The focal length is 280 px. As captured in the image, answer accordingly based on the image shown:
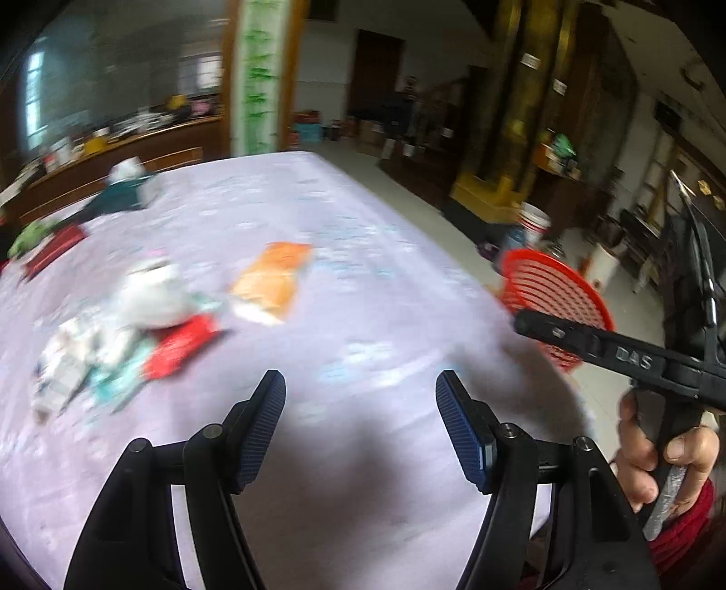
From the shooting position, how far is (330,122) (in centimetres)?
395.6

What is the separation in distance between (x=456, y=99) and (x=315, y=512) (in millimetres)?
3735

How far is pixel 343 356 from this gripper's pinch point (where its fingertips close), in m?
0.112

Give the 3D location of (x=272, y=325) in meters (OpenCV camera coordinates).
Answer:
(-0.084, 0.022, 0.255)

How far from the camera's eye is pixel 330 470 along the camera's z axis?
0.167 meters

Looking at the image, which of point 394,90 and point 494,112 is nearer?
point 494,112

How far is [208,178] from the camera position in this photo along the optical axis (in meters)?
0.520

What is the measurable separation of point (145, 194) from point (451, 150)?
3111mm

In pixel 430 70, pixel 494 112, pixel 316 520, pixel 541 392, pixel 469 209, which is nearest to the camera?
pixel 316 520

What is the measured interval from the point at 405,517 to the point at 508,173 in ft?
6.905

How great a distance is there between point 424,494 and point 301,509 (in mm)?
84

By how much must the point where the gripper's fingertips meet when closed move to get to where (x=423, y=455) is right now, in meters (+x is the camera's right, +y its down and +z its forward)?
(0.045, 0.078, 0.049)

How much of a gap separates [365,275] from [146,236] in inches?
13.91

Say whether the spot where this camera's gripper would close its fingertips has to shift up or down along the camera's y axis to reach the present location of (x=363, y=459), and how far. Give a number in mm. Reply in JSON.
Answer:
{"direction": "down", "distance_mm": 77}

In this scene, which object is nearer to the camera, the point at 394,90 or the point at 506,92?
the point at 506,92

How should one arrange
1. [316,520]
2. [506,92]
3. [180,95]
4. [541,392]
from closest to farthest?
1. [316,520]
2. [541,392]
3. [180,95]
4. [506,92]

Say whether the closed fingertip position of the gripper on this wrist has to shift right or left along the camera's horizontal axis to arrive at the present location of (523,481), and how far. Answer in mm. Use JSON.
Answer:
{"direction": "right", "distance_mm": 41}

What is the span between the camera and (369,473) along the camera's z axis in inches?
6.62

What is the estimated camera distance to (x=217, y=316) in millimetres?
253

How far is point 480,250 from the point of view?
1.946m

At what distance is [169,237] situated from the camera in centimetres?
34.2

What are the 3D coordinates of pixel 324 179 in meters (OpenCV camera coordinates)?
(-0.078, -0.257, 0.546)

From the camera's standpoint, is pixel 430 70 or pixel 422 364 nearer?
pixel 422 364

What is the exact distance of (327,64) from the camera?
3.218 m

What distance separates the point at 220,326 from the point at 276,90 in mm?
1197

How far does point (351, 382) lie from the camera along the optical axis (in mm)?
222

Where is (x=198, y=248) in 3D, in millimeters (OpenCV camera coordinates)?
(-222, -74, 330)
